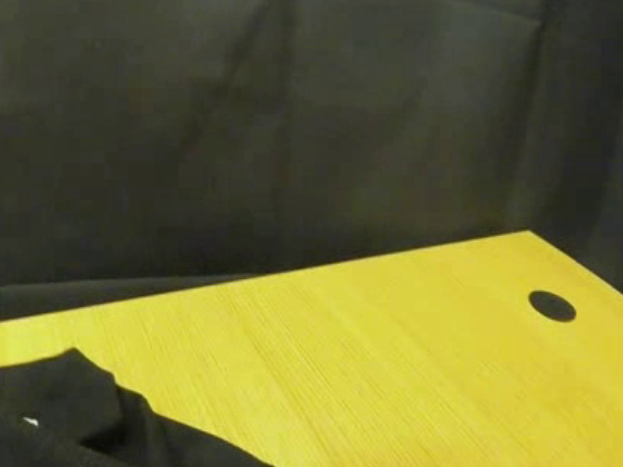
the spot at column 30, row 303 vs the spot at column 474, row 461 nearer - The spot at column 474, row 461
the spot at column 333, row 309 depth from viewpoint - 0.40 m
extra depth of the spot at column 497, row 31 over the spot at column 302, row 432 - 0.18 m
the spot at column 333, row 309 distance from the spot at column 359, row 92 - 0.25 m
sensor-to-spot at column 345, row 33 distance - 0.45 m
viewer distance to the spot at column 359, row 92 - 0.48 m
